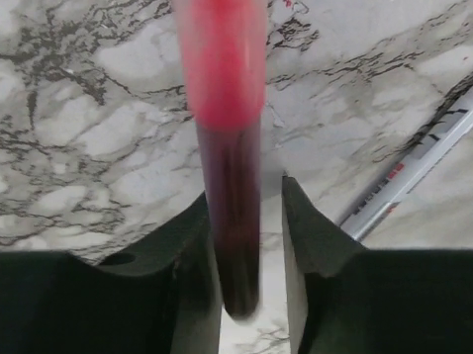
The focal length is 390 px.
Q1. How far apart sideways are the gripper tips and the white pen, and in what direction?
A1. 7.4cm to the right

Q2. Tell me the along-axis distance from the gripper's tips to the white pen.
A2. Roughly 1.0cm

